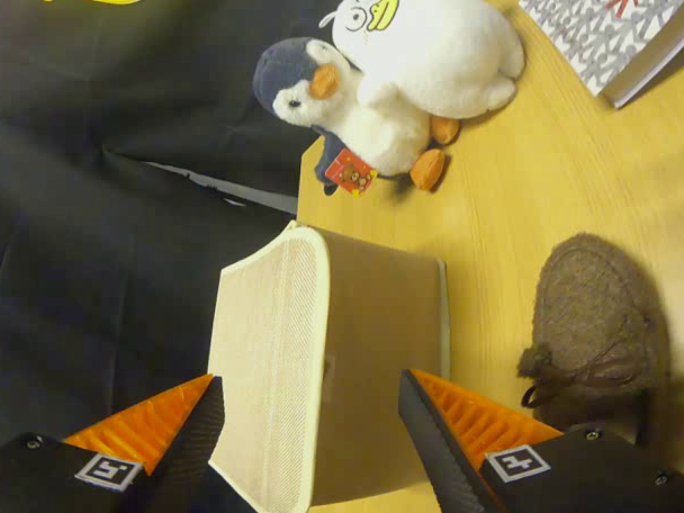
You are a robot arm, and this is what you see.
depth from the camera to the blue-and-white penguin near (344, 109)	34.2cm
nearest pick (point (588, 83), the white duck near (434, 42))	point (588, 83)
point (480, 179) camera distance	34.6cm
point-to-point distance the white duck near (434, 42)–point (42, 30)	81.5cm
